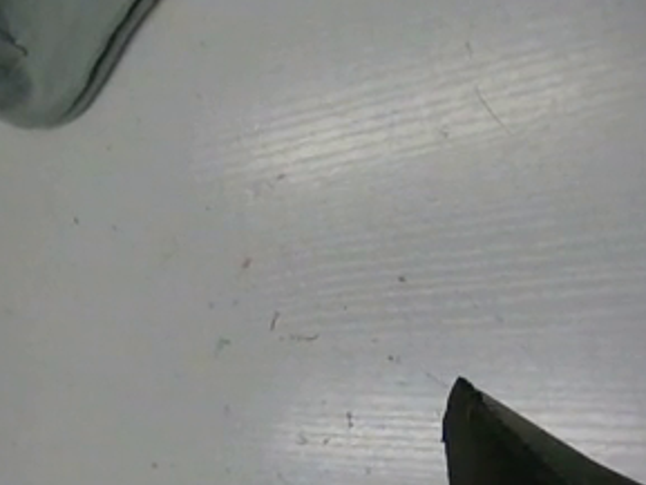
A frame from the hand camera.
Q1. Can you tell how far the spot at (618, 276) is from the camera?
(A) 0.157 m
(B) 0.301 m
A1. B

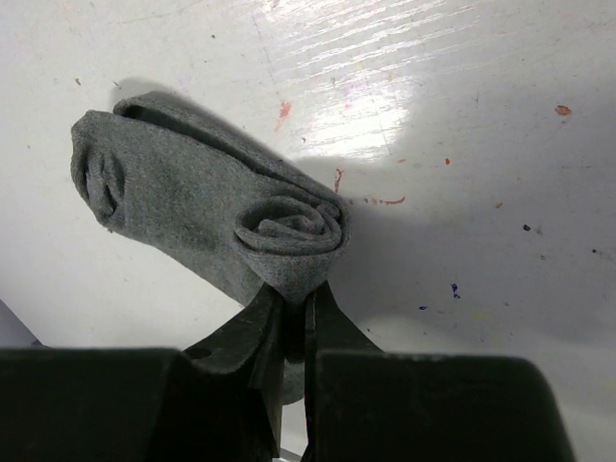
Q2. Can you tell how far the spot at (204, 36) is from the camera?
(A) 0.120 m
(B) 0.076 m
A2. A

